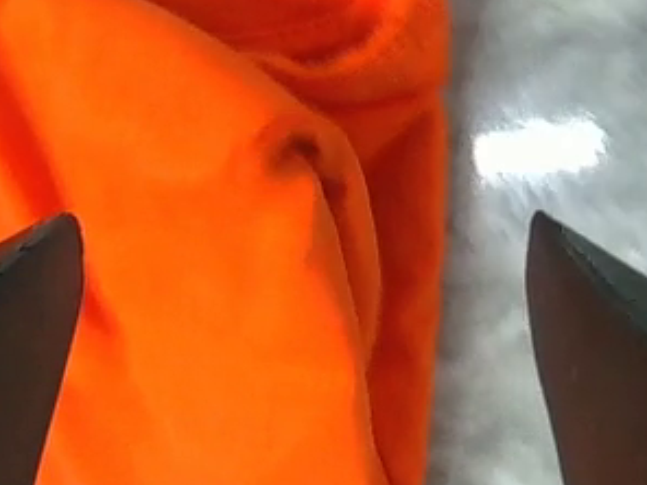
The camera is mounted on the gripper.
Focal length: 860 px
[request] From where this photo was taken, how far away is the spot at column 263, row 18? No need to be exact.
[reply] 218 mm.
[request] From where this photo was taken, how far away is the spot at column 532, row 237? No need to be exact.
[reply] 145 mm.
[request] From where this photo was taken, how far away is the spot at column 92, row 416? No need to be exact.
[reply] 283 mm.
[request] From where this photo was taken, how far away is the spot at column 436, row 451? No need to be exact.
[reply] 269 mm.
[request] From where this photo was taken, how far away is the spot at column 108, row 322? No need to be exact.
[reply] 262 mm.
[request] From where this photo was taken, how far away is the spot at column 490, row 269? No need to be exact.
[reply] 231 mm.
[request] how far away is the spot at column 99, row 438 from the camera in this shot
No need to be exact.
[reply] 285 mm.
